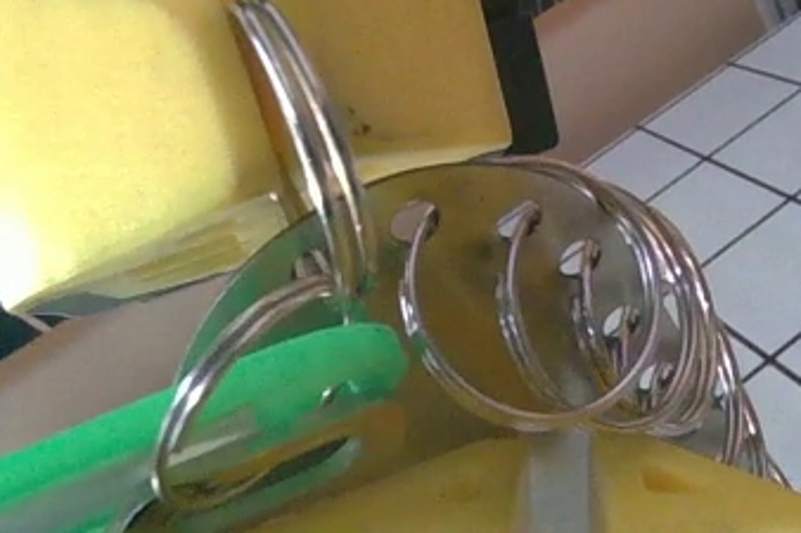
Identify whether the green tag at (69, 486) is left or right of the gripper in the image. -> Left.
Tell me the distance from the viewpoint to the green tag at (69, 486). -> Approx. 7.4 cm.
